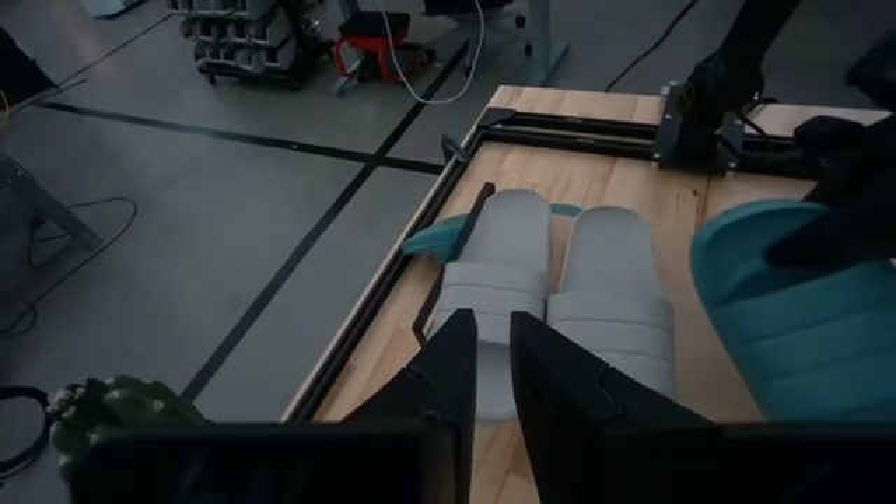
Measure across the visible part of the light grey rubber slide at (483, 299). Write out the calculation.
Physical size ≈ 9.2 cm
Opposite edges: (442, 289), (544, 314)
Size in the image = √((544 - 442)² + (314 - 289)²) = 105 px
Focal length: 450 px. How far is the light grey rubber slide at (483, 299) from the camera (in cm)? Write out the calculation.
Depth = focal length × physical size / size in the image = 450 × 9.2 / 105 = 39.4 cm
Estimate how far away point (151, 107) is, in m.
3.346
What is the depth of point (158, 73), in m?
3.733
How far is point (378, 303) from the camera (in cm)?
66.6
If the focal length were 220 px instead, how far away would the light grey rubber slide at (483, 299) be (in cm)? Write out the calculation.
Depth = focal length × physical size / size in the image = 220 × 9.2 / 105 = 19.3 cm
